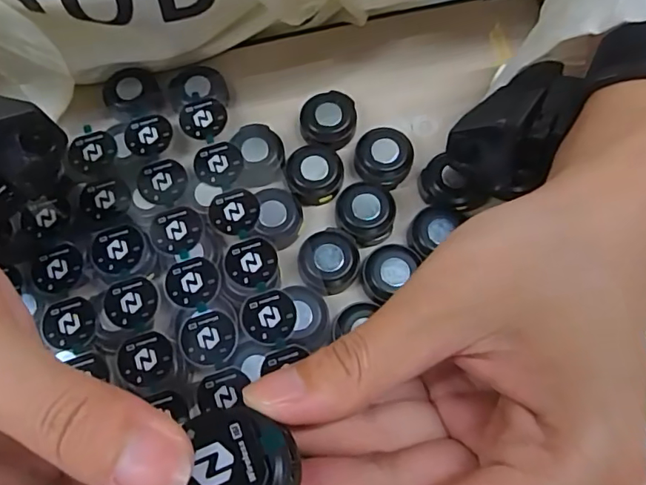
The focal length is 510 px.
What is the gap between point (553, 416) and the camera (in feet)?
0.359

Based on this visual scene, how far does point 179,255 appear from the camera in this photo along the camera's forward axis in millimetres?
237

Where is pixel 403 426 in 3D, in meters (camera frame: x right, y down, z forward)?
(0.022, 0.051, 0.138)

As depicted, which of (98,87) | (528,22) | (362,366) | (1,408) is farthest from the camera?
(528,22)

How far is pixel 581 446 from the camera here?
0.104m

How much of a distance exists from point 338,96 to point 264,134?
0.044 metres

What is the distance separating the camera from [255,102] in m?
0.280

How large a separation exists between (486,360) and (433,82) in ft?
0.658

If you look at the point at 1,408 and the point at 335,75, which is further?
the point at 335,75

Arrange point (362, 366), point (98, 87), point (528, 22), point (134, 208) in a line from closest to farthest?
point (362, 366)
point (134, 208)
point (98, 87)
point (528, 22)

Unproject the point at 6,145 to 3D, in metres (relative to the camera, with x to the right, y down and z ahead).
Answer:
(-0.113, -0.034, 0.177)

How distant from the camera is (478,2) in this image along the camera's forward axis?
30.8 centimetres

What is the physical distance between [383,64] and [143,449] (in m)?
0.239

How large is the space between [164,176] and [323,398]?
0.544ft

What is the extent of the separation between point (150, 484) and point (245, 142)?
18.5cm

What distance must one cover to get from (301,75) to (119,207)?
0.119 m

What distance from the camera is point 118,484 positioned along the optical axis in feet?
0.336

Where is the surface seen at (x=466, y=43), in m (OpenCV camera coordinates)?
(0.081, -0.113, 0.301)

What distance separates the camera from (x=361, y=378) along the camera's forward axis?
124 millimetres

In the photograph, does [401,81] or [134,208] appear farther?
[401,81]

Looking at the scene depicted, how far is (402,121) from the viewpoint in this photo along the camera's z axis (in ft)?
0.906

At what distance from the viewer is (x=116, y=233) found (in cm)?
23.9

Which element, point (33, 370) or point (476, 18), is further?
point (476, 18)
